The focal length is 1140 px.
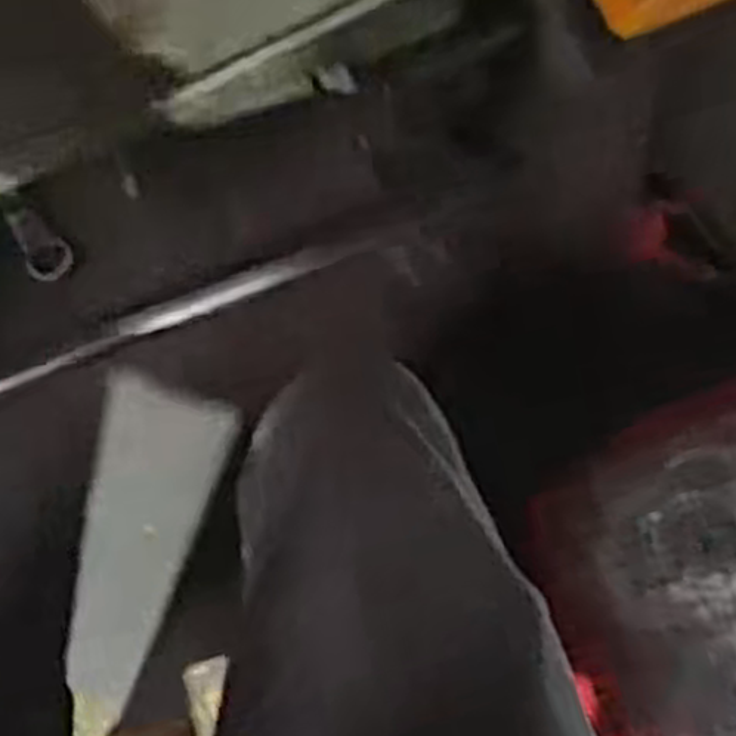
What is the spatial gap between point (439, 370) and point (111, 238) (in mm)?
353

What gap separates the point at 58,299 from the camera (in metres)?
1.115

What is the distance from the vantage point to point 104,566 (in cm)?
105.2

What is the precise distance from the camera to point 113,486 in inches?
41.96

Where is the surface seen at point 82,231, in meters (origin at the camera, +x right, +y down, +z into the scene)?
(-0.283, -0.135, 1.107)

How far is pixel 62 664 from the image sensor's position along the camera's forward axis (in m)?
1.028

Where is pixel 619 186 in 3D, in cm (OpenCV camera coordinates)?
(19.4, -14.1, 89.3)

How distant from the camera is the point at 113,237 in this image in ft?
3.674

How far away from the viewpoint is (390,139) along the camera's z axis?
0.809m

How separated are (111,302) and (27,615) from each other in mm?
316

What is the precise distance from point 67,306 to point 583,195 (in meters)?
0.529

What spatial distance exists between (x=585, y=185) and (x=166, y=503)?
0.491 m

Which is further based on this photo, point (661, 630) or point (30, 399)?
point (30, 399)

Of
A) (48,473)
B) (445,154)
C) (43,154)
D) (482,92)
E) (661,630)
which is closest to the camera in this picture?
(43,154)

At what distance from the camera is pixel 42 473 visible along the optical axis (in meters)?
1.065

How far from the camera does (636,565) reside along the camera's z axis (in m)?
0.713

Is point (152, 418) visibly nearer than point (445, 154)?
No

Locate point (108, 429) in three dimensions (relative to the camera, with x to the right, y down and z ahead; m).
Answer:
(-0.246, 0.058, 1.070)

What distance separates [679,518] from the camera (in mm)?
715

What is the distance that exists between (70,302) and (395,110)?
0.482 meters

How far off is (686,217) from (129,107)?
75.4 centimetres

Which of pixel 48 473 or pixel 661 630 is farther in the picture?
pixel 48 473

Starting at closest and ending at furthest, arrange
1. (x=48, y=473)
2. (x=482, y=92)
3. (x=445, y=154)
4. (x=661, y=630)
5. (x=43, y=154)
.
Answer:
(x=43, y=154)
(x=661, y=630)
(x=482, y=92)
(x=445, y=154)
(x=48, y=473)
